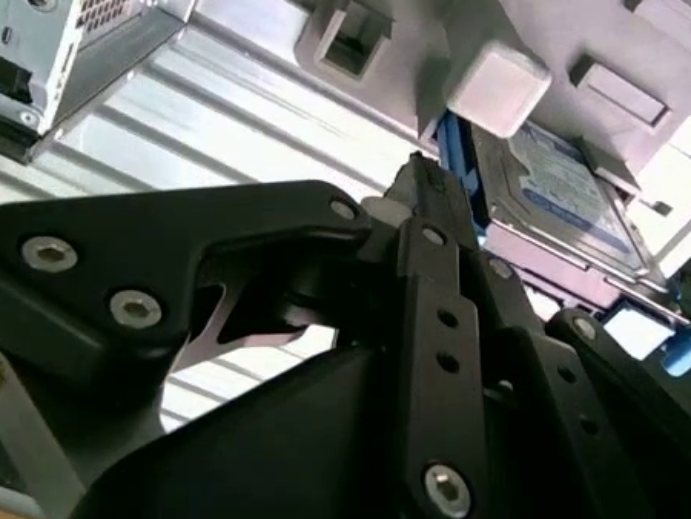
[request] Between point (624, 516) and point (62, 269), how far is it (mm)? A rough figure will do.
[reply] 73 mm
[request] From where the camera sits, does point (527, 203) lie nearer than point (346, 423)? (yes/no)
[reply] no
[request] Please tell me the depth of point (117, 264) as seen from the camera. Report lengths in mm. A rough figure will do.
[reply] 81 mm
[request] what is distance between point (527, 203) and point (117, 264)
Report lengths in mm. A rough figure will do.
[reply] 195 mm
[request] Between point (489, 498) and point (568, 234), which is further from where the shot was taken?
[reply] point (568, 234)
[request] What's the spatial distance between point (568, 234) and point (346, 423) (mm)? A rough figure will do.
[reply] 190 mm
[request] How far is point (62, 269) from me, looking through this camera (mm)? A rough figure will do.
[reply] 77 mm
